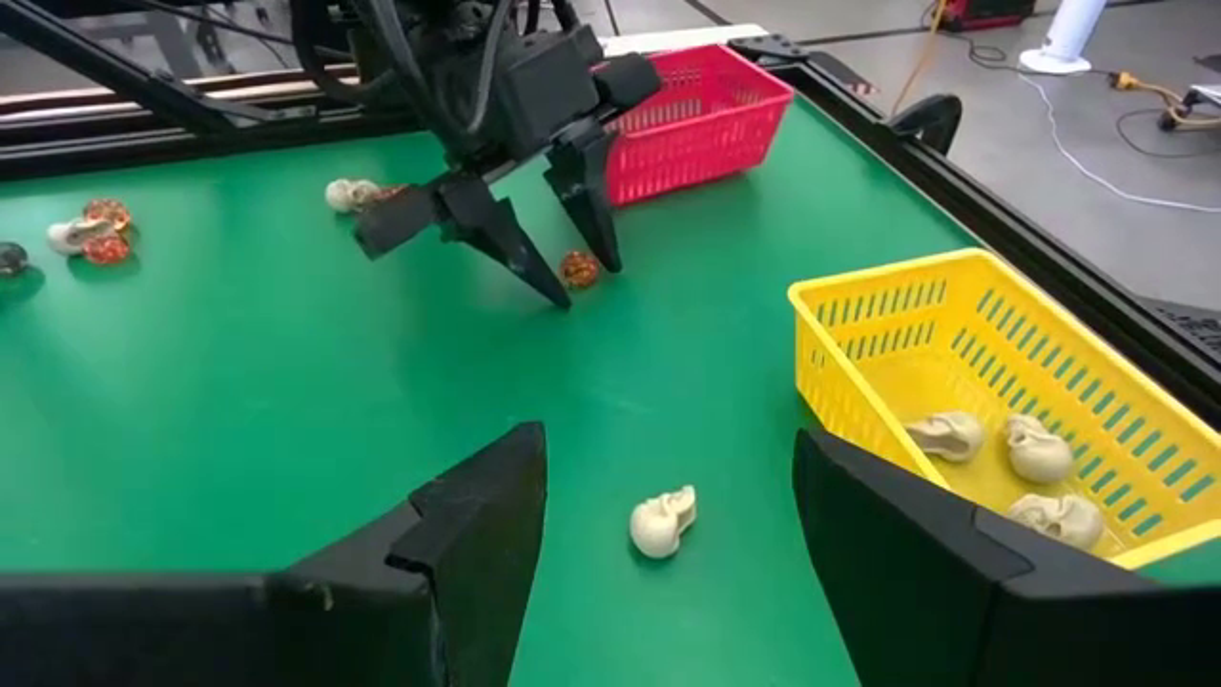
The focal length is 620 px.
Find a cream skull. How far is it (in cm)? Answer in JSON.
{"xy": [664, 520], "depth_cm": 24.3}
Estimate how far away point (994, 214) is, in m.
0.405
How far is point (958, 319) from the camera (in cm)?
32.0
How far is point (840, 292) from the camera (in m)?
0.292
